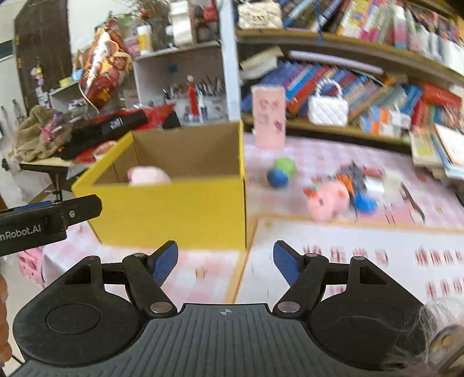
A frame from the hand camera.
1. Is the white quilted toy handbag at column 326, row 110 or the blue ball at column 277, row 178 wider in reality?
The white quilted toy handbag.
2. hey, quick one: if someone slid the green ball at column 286, row 164 over to the yellow cardboard box at column 199, row 211, would it be getting closer to the camera or farther from it?
Closer.
3. Reply with right or left: which side of the yellow cardboard box at column 199, row 211 is the white quilted toy handbag at column 326, row 110 on in the image?
Right.
4. Which direction, right or left, gets the wooden bookshelf at column 348, row 50 over to the blue ball at column 277, row 178?
Left.
5. Would a robot that picked up the yellow cardboard box at column 199, row 211 and carried it to the wooden bookshelf at column 348, row 50 need to move it farther from the camera or closer to the camera?
Farther.
